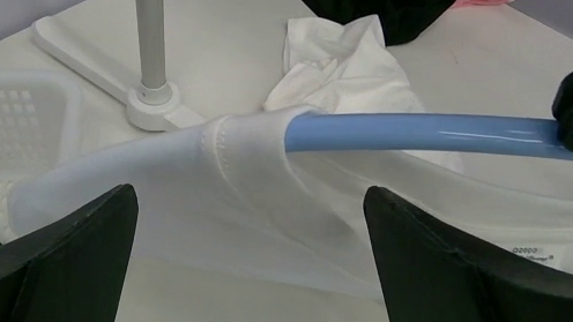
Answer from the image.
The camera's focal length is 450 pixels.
How far would the fingers have to move in a straight line to touch the white t-shirt seen at x=230, y=206, in cm? Digits only.
=> 0.8
